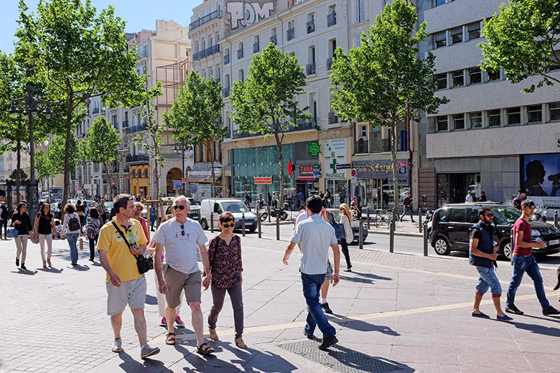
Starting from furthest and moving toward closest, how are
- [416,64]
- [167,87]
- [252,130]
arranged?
[167,87], [252,130], [416,64]

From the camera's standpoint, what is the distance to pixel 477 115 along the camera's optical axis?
109 feet

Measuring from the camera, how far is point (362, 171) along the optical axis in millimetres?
39781

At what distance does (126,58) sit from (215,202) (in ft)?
26.1

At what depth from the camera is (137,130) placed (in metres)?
72.6

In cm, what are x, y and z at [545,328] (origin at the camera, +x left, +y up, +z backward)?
(-343, -184, -746)

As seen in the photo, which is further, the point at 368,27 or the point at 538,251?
the point at 368,27

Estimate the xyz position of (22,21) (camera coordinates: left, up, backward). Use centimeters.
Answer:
(1145, 733, -2562)

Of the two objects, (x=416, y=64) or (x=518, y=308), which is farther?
(x=416, y=64)

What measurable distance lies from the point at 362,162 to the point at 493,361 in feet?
112

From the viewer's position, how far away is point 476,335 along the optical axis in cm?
707

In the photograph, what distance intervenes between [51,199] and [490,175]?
5392 centimetres

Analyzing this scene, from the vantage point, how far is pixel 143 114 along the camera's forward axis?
3691 centimetres

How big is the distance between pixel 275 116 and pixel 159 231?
3260 centimetres

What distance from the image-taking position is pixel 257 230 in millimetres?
27578

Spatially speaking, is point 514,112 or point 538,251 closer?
point 538,251

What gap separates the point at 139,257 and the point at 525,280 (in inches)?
320

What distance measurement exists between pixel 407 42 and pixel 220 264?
25636mm

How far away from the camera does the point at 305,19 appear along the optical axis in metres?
45.3

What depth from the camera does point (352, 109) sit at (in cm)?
3086

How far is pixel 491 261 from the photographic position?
7.93 metres

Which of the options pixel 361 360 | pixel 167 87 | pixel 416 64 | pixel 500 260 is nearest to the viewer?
pixel 361 360

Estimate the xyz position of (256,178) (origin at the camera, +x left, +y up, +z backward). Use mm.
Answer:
(2068, 732, -51062)
